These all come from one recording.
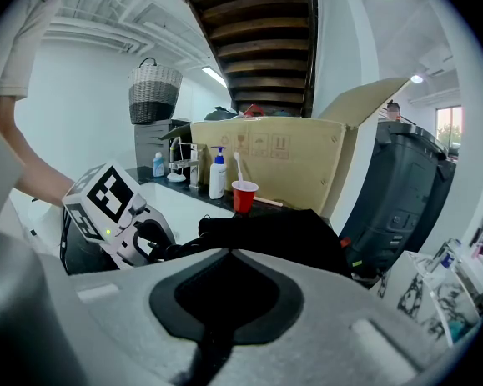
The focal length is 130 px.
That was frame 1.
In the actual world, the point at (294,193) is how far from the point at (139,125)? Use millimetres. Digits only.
1151
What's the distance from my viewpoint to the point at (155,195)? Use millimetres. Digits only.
420
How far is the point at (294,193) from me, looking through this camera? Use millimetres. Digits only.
393
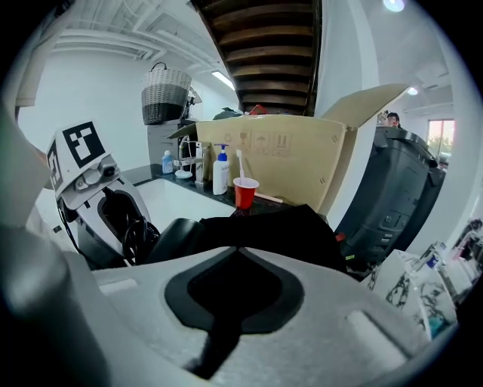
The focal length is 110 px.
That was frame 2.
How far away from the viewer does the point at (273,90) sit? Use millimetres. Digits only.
1390
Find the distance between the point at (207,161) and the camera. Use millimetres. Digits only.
447
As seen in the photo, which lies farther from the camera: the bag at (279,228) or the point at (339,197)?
point at (339,197)
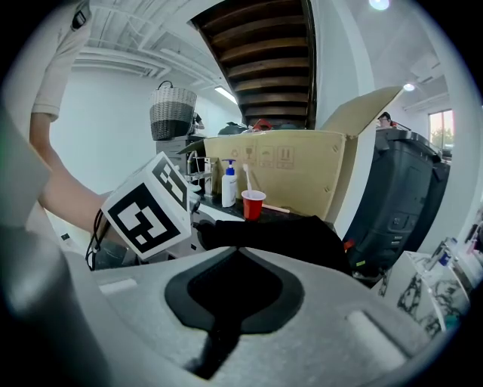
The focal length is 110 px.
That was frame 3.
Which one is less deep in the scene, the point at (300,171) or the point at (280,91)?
point at (300,171)
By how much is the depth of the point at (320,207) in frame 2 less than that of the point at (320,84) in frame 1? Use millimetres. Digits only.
758
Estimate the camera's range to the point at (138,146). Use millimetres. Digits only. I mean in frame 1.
807
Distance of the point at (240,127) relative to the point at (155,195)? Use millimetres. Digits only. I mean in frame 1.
397
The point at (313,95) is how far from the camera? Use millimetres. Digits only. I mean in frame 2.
1304
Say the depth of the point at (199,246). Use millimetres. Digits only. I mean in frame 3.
127
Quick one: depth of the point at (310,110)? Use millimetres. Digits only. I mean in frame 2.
1508
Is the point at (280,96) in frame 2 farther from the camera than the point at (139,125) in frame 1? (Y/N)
Y
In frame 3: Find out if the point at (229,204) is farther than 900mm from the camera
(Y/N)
N
